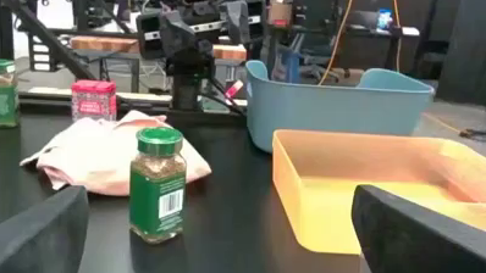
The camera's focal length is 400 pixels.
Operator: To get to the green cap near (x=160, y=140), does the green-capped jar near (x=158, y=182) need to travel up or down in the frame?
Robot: up
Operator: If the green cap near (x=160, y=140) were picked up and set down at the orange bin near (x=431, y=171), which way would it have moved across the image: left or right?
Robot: right
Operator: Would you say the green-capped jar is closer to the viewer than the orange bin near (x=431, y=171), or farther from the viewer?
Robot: closer
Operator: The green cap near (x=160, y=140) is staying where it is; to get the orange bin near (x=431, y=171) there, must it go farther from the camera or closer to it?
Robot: closer
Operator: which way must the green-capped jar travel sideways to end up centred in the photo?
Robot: right
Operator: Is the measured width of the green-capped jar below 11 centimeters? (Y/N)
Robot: Y
